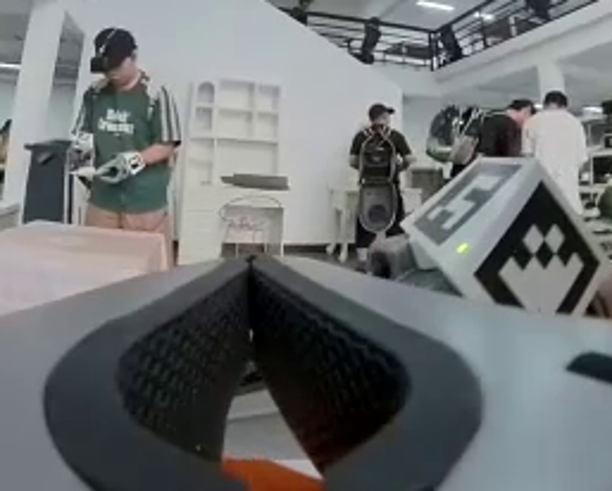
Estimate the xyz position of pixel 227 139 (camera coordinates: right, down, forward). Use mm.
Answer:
(-758, -997, 3326)

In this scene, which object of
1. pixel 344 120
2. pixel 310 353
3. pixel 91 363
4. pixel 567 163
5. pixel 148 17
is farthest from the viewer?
pixel 344 120

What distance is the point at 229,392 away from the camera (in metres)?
0.118

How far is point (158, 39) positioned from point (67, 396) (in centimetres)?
373.8

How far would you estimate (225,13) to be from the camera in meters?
3.074

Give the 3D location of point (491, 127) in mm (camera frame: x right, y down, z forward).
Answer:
(1248, -688, 2202)

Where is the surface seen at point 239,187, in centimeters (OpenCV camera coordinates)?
(-63.3, -53.7, 340.4)

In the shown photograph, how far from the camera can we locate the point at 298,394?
0.108 m

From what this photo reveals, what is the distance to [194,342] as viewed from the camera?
0.303 ft

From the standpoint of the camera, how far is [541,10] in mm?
3845

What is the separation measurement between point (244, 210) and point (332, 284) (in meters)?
3.407

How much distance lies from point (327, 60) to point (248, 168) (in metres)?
1.509

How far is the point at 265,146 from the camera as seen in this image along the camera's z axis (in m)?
3.474

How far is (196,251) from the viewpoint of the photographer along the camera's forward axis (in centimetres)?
334.8

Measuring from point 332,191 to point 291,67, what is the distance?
1.393m

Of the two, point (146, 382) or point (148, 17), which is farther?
point (148, 17)

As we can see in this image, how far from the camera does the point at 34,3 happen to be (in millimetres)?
1945

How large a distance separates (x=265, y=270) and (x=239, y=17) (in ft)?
12.716

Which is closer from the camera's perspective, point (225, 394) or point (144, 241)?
point (225, 394)

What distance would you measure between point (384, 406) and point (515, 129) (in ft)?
8.552

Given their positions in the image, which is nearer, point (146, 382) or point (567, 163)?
point (146, 382)

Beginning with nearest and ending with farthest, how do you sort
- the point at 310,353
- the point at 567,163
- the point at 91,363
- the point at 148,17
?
the point at 91,363 → the point at 310,353 → the point at 567,163 → the point at 148,17

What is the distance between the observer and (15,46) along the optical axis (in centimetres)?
301.7
